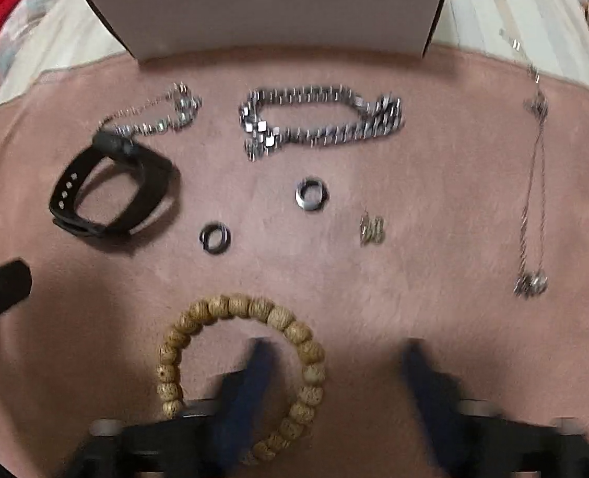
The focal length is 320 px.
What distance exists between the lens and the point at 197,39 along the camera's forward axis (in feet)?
0.519

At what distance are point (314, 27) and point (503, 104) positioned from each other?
109 millimetres

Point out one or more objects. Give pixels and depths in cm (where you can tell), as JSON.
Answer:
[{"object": "wooden bead bracelet", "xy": [287, 317]}, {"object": "pink cloth", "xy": [444, 249], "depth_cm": 12.5}, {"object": "open white cardboard box", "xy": [277, 9], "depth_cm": 13.2}, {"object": "black watch band", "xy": [115, 192]}, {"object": "thin necklace", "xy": [532, 187]}]

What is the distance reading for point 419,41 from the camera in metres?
0.136

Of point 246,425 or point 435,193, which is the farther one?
point 435,193

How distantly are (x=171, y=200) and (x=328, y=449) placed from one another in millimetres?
133

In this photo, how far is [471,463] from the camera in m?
0.054

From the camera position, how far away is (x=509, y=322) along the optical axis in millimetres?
114

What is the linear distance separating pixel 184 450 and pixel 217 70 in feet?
0.581

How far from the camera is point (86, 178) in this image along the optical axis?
0.159 meters

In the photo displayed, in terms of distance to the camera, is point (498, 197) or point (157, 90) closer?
point (498, 197)

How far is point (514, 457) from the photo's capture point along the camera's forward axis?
49mm

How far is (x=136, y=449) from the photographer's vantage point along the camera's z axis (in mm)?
65

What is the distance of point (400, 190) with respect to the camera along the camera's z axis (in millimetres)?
133

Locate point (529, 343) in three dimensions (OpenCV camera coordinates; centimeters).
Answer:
(10.4, 4.6, 11.1)

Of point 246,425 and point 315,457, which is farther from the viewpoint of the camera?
point 315,457

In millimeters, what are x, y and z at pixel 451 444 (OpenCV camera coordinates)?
(39, 52, 62)

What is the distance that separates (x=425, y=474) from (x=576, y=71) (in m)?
0.266
